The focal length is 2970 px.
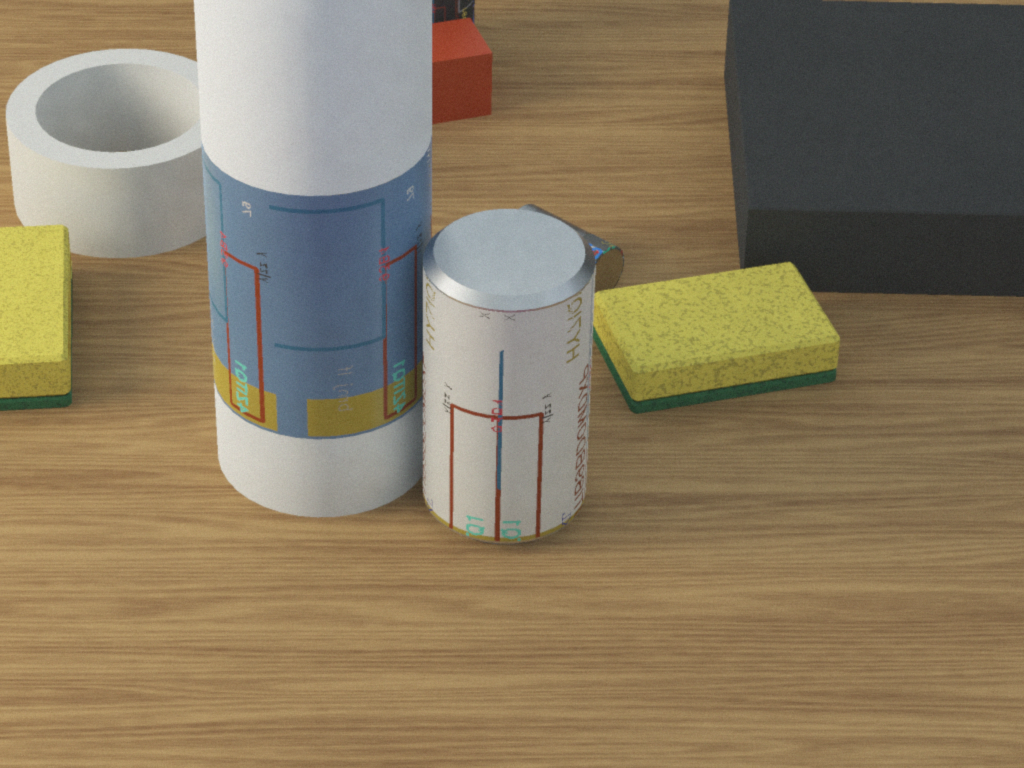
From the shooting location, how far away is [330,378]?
1153 millimetres

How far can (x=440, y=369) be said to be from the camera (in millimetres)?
1141

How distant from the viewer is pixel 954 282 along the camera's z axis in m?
1.32

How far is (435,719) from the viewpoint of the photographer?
3.619 feet

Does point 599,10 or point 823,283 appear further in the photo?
point 599,10

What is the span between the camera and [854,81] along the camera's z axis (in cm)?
138.4

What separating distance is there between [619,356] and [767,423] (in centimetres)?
6.8

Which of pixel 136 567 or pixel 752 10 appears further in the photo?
pixel 752 10

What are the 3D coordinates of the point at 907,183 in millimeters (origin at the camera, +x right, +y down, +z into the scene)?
(175, -89, 1316)

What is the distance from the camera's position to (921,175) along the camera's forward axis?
52.01 inches

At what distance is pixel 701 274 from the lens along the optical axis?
1335mm

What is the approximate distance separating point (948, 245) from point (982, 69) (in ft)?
0.41

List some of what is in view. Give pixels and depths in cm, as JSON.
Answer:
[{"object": "can", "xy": [506, 374], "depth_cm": 112.7}]

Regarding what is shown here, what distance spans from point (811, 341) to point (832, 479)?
68 millimetres

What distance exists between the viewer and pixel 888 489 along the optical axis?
121.6 centimetres

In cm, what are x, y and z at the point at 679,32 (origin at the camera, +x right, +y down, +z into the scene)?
(8.5, -17.8, 150.4)

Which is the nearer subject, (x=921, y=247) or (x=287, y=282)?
(x=287, y=282)

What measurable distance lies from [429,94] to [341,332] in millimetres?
98
